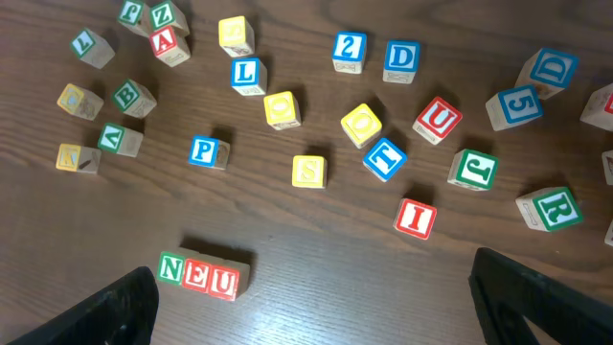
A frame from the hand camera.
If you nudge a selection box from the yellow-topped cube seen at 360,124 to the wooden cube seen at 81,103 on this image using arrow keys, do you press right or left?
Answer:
Left.
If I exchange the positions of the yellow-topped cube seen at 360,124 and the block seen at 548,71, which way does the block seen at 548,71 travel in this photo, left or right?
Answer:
Left.
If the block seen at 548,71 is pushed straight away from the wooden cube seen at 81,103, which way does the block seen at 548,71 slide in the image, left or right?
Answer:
Right.
